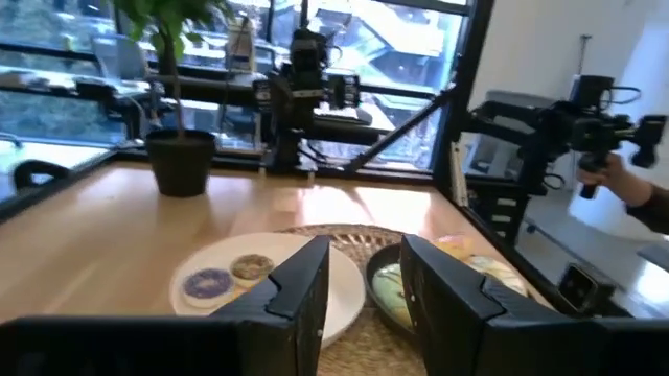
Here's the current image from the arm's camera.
**Question:** Determine the lateral and vertical displacement of the end effector required to align it with the small chocolate donut at x=210, y=282 in the end effector's frame.
**Answer:** You'd go 0.133 m to the left and 0.137 m down.

**Question:** For the white plate at x=270, y=244, what's the left/right correction for the gripper?
**Answer:** Close to 0.094 m to the left.

**Question:** Would you say the black plate at x=387, y=257 is left or right of the gripper?
**Answer:** Right.

**Question:** From the gripper's perspective, how far above or below its aim is the black plate at x=387, y=257?
**Answer:** Around 0.155 m down, I think.

**Question:** How far does the TCP still need to travel forward to reach the level of the small chocolate donut at x=210, y=282?
**Answer:** 0.177 m forward.

